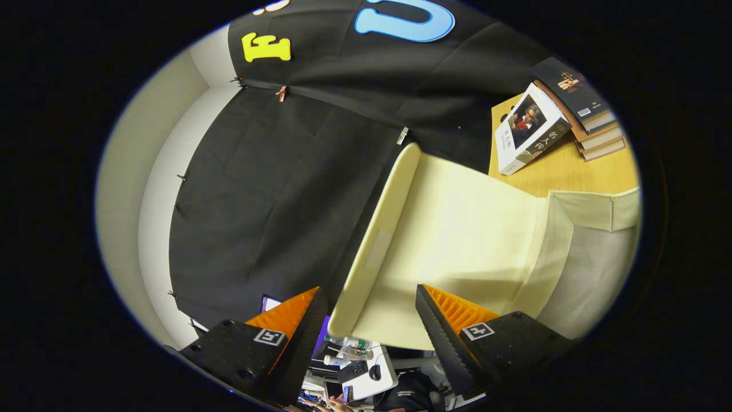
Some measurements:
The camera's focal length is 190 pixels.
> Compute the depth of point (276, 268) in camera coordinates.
roughly 803 mm
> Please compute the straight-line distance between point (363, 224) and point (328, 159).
roughly 390 mm
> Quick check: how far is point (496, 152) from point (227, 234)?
roughly 1260 mm
